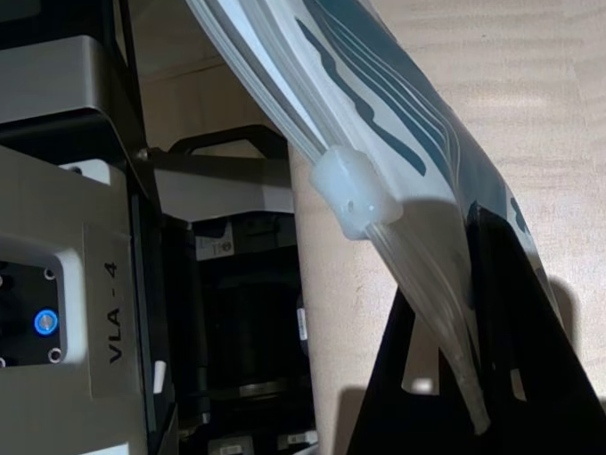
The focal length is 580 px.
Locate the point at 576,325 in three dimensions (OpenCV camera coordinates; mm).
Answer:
(103, 37, 201)

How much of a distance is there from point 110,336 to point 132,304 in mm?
32

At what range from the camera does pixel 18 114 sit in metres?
0.410

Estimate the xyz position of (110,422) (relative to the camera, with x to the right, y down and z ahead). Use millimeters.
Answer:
(-106, 110, 346)

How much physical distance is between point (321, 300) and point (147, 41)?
1131mm

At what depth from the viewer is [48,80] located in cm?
41.0

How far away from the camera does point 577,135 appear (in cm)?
21.3

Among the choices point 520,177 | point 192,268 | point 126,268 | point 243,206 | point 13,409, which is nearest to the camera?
point 520,177

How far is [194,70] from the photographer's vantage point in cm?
119.1

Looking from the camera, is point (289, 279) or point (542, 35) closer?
point (542, 35)

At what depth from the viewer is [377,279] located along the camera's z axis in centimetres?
23.0

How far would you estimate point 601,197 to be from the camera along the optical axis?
8.10 inches

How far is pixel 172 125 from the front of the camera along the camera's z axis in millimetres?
1184

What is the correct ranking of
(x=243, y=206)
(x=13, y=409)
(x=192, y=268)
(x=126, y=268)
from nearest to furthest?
(x=13, y=409)
(x=126, y=268)
(x=192, y=268)
(x=243, y=206)

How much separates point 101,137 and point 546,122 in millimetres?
296

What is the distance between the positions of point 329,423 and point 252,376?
603 millimetres

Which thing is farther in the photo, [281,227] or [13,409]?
[281,227]

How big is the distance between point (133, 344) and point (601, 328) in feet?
0.928

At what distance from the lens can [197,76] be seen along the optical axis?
118.5 cm

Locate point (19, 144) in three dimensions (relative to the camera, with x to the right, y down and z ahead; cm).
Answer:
(-18.2, -5.4, 41.6)

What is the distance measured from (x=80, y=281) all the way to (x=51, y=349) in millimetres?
84

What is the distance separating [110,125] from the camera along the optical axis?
0.404m

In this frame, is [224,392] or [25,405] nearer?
[25,405]
